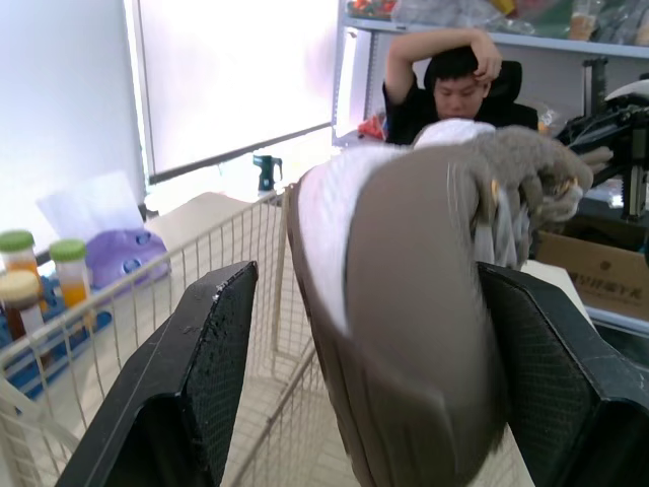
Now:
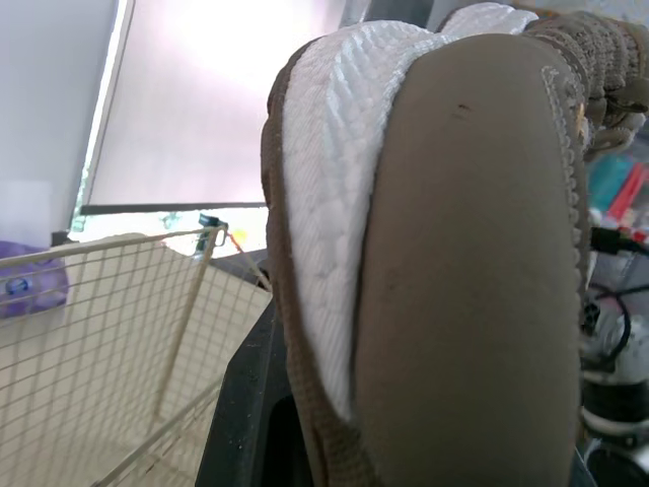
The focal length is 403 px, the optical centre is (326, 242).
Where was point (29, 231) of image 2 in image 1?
[124, 214]
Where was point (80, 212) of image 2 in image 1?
[149, 182]
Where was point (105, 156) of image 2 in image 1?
[156, 125]
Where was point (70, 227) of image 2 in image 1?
[145, 197]
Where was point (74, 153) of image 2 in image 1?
[129, 130]
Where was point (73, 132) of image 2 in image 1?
[122, 110]
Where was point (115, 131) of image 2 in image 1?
[156, 98]
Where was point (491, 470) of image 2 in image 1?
on the gripper
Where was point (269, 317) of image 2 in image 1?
on the gripper
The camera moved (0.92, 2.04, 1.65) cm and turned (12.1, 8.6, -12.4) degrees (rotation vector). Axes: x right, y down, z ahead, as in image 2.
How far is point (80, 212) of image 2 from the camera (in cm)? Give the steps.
In image 1: (149, 182)
Lens distortion: small
With the camera's turn undone = (149, 182) rotated by (-12.1, -8.6, 12.4) degrees = (85, 220)
Disparity in y = 220 - 212 = 8 px, too small to triangulate
Depth by eye ≈ 93.5 cm
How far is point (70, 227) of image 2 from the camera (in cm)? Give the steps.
In image 1: (145, 197)
Lens distortion: small
With the camera's turn undone = (145, 197) rotated by (-12.1, -8.6, 12.4) degrees = (75, 234)
Disparity in y = 234 - 227 = 7 px, too small to triangulate
Depth by eye ≈ 92.7 cm
